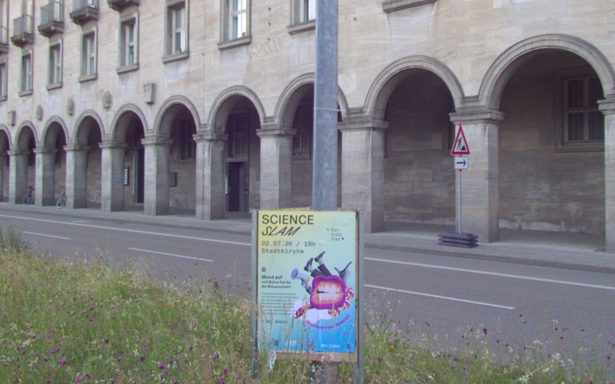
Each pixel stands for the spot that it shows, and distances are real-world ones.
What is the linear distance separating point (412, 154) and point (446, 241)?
244 inches

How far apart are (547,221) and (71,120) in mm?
23190

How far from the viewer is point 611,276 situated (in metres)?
10.7

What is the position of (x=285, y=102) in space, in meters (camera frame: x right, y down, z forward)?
(-0.75, -2.97, 19.02)

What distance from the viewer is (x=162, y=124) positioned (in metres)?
23.9

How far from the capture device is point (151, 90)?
23.9 meters

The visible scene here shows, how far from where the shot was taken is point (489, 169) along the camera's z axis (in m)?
14.5

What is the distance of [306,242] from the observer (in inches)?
636

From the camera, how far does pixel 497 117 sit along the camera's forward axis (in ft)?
47.9

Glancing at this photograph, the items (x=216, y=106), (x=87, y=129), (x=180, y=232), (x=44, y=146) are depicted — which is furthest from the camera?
(x=44, y=146)

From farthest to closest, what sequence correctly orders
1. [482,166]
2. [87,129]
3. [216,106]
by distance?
[87,129] > [216,106] > [482,166]

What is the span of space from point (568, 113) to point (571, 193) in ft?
7.59

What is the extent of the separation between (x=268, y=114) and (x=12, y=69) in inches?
885

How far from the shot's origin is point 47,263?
974cm

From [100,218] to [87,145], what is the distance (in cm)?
673

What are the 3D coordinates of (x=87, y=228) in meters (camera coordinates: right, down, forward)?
(-7.93, 1.28, 20.14)

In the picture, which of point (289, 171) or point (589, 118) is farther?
point (289, 171)

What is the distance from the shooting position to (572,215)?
16.4m

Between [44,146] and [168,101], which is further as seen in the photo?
[44,146]

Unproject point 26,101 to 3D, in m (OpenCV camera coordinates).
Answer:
(-16.40, -5.15, 32.28)

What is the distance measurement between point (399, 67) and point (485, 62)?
2547mm

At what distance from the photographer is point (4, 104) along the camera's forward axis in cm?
3445

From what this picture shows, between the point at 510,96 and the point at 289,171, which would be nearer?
the point at 510,96
